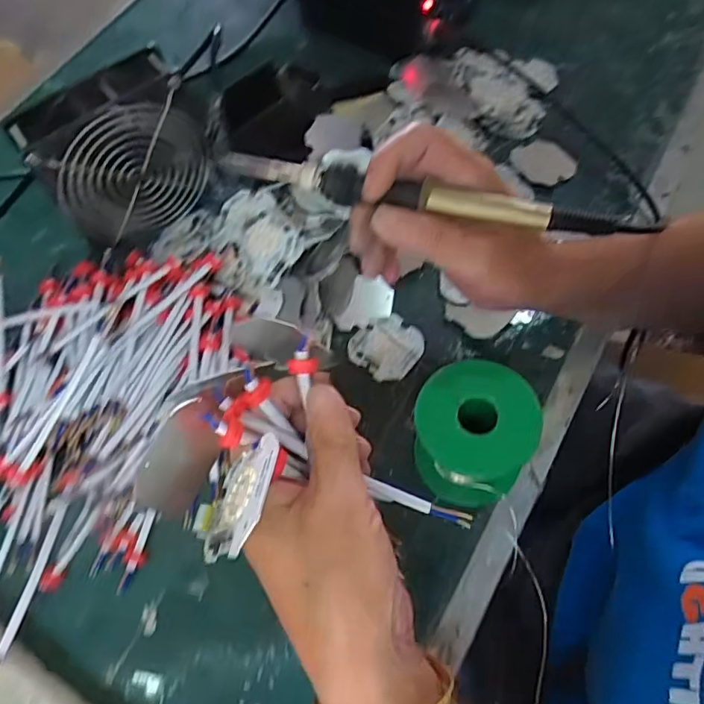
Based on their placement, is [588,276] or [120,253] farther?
[120,253]

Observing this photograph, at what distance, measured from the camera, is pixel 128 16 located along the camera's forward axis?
602 millimetres

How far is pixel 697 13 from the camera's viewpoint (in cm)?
55.3

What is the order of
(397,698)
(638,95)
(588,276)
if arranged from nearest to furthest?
1. (397,698)
2. (588,276)
3. (638,95)

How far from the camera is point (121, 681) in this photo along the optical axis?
1.062ft

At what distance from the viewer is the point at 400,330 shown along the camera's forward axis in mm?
412

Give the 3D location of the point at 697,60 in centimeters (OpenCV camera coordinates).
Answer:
(32.4, -27.4, 52.3)

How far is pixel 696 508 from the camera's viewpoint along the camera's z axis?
10.64 inches

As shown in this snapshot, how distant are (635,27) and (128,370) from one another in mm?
562

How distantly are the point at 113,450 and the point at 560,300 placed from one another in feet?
0.956

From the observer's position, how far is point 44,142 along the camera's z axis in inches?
14.24

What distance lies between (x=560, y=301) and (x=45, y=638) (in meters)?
0.366

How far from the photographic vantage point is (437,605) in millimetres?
340

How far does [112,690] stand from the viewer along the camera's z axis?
0.321m

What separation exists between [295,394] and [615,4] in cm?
56.3

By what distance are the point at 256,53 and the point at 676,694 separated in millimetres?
594

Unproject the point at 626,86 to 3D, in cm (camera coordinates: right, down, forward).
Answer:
(24.4, -23.6, 49.6)

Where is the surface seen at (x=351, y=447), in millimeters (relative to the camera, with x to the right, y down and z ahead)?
(0, 40, 235)

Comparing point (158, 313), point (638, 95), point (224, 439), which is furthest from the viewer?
point (638, 95)

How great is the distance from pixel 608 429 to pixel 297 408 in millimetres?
334

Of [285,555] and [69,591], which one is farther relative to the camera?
[69,591]

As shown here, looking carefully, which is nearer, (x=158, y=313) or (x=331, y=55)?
(x=158, y=313)

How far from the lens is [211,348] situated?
39.0cm
